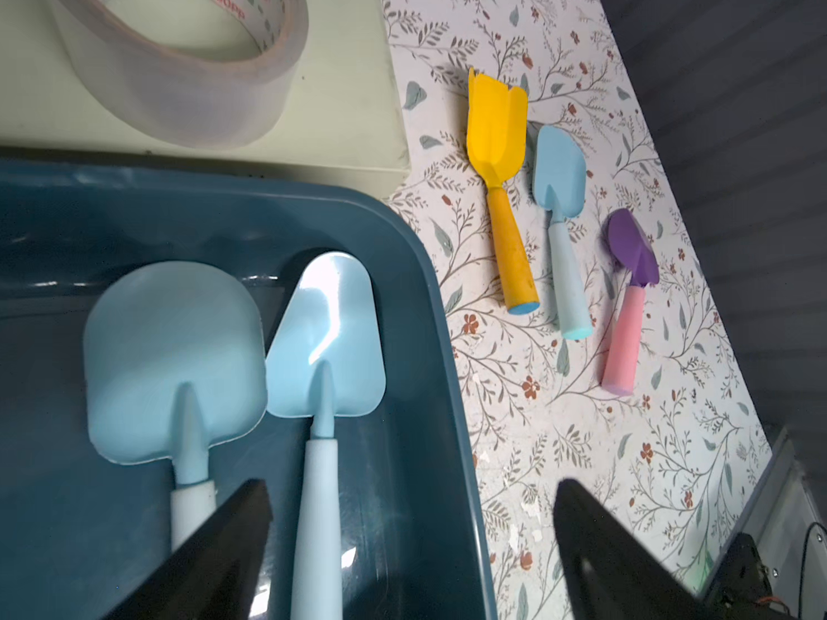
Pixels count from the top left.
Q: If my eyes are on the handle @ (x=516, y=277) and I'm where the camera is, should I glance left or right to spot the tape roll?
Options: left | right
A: left
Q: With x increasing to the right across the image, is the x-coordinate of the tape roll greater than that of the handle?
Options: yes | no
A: no
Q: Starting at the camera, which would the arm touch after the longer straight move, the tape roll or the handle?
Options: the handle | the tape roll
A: the handle
